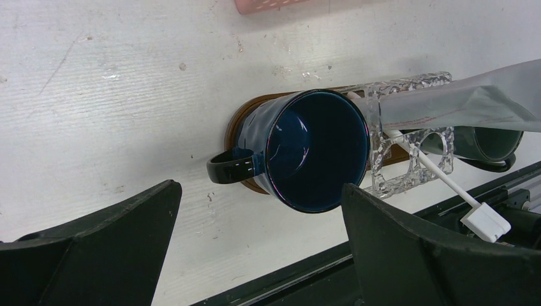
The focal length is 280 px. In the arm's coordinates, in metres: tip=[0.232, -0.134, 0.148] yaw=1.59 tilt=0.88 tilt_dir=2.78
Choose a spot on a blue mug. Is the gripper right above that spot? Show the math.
Blue mug: pixel (301, 149)
Going straight down, the gripper lands at: (238, 177)
Error right in the image: about 0.086 m
Error up in the image: about 0.013 m
Image right, in the arm's axes = (cos(yaw), sin(yaw)) = (cos(1.59), sin(1.59)) = (-0.019, 1.000)
Image up, in the arm's axes = (-sin(yaw), cos(yaw)) = (-1.000, -0.019)
Move = error right * image right + error up * image up = 0.086 * (-0.019, 1.000) + 0.013 * (-1.000, -0.019) = (-0.015, 0.086) m
New position = tip + move = (0.232, -0.134) + (-0.015, 0.086) = (0.217, -0.048) m
Length of the move = sqrt((-0.015)^2 + 0.086^2) = 0.087 m
Lined up (within 0.02 m)? 0.087 >= 0.02, so no
